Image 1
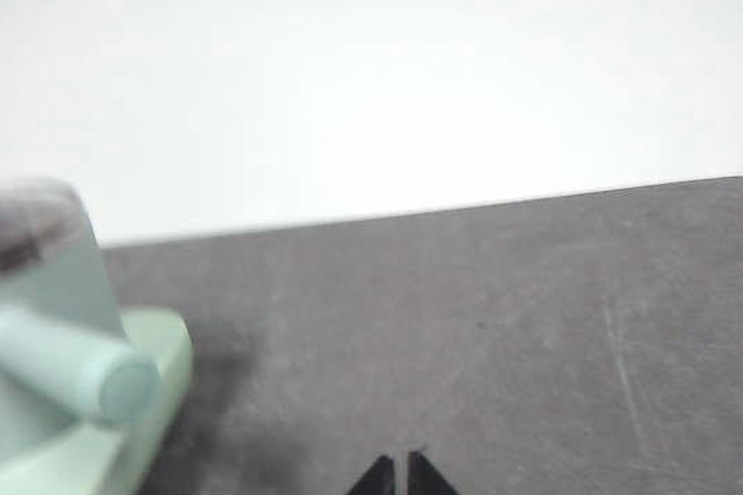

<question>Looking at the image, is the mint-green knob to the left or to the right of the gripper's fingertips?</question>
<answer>left</answer>
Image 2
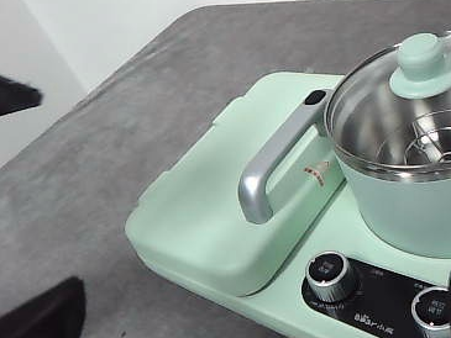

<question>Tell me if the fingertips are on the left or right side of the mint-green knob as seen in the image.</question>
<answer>left</answer>
